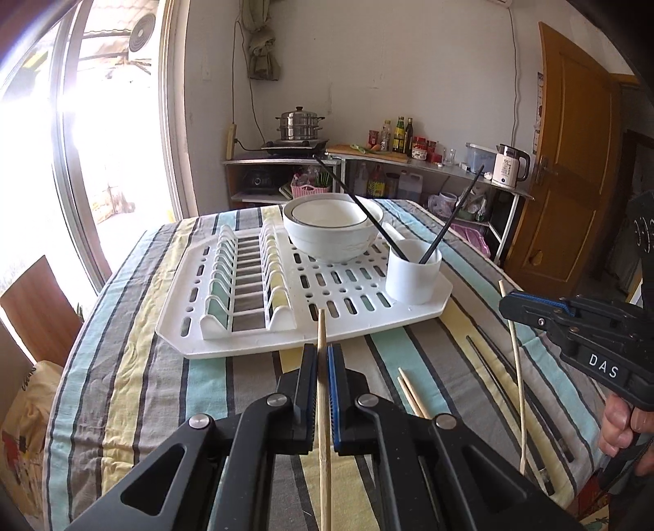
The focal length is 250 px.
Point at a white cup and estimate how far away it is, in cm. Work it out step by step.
Location: (409, 281)
Endpoints: (387, 266), (437, 277)
Size in the image = sqrt((437 - 387)^2 + (277 - 266)^2) = 51 px
Real size ≈ 6.4 cm
Depth = focal length * real size / size in the image = 250 * 6.4 / 51 = 31.4 cm
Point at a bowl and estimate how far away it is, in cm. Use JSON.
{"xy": [325, 244], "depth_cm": 33.8}
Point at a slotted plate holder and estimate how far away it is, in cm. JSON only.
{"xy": [246, 292], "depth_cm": 33.1}
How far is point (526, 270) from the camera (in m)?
1.310
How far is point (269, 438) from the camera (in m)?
0.064
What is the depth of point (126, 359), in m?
0.228
